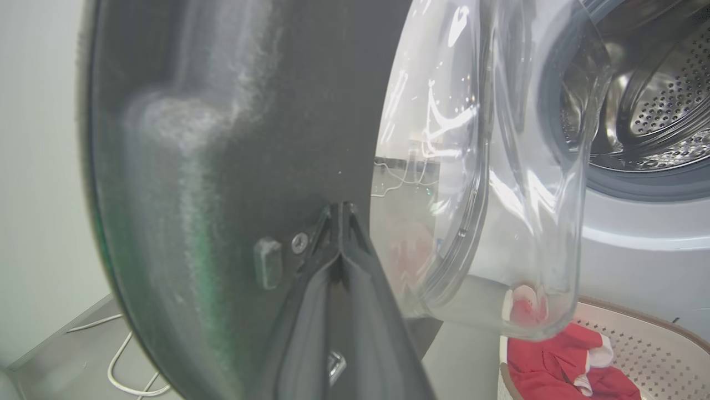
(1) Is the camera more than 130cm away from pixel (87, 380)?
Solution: Nope.
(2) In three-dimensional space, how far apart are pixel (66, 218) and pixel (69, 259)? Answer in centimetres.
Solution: 10.9
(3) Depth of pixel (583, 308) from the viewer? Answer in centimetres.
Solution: 45.6
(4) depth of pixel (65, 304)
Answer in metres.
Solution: 0.662
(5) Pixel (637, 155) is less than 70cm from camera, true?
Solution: Yep.
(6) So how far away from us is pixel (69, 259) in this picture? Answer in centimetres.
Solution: 65.4
